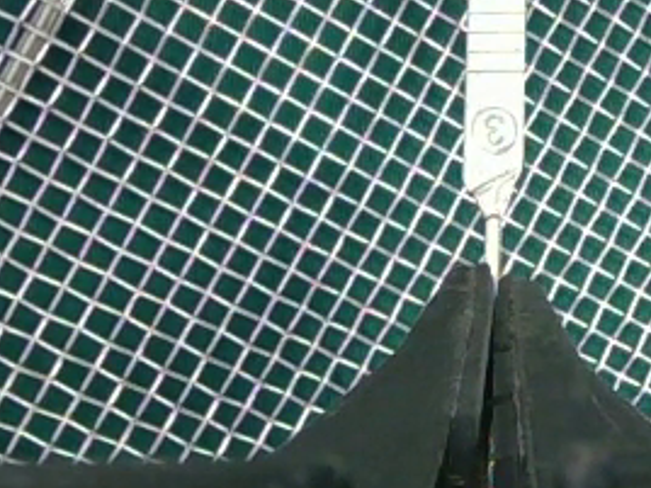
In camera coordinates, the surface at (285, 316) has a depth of 18.9 centimetres.
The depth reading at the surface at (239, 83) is 18.0 centimetres.
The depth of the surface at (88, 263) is 18.5 centimetres.
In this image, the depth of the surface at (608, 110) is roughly 18.4 centimetres.
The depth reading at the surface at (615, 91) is 18.3 centimetres.
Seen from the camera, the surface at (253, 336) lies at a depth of 18.7 centimetres.
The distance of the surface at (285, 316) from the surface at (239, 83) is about 4.1 centimetres.
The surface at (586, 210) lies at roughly 18.8 centimetres from the camera.
